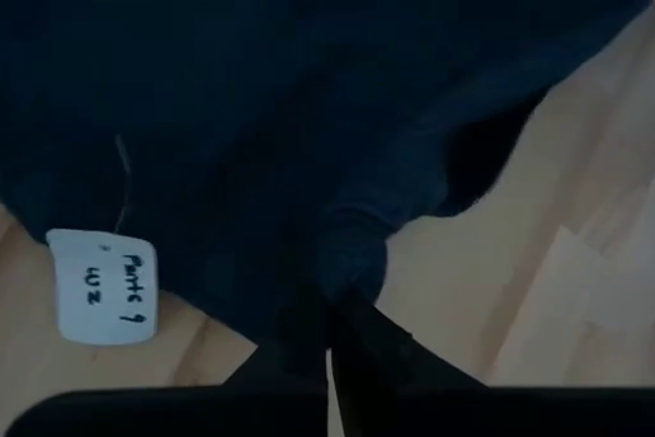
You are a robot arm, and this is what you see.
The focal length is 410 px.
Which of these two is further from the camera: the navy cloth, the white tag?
navy cloth
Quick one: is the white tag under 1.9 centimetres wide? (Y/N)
N
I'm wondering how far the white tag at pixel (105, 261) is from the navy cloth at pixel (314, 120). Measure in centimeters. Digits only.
9.8
